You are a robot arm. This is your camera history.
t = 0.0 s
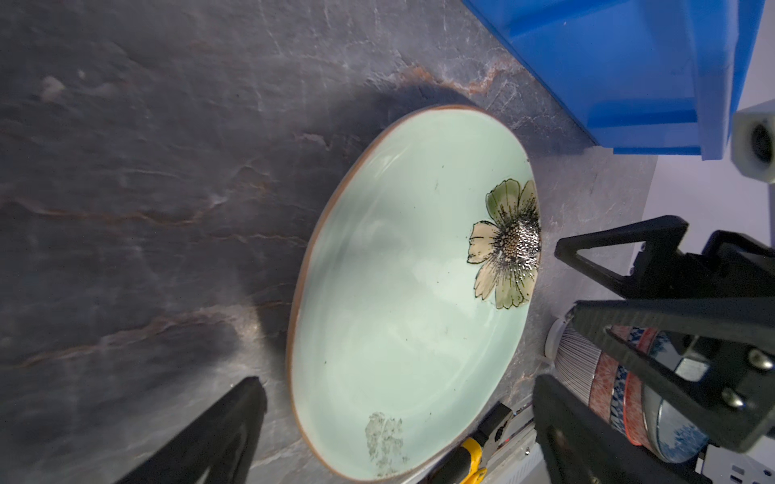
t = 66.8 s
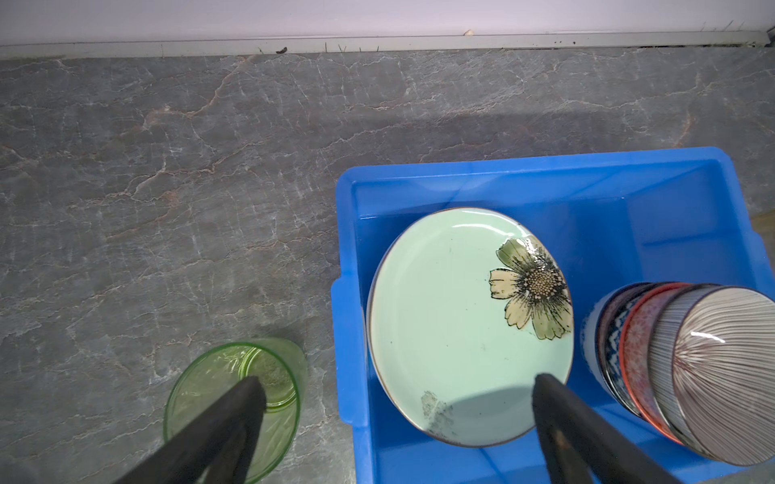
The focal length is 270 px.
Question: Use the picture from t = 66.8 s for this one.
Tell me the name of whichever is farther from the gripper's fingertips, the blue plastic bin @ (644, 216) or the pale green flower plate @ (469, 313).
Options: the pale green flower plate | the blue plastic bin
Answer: the blue plastic bin

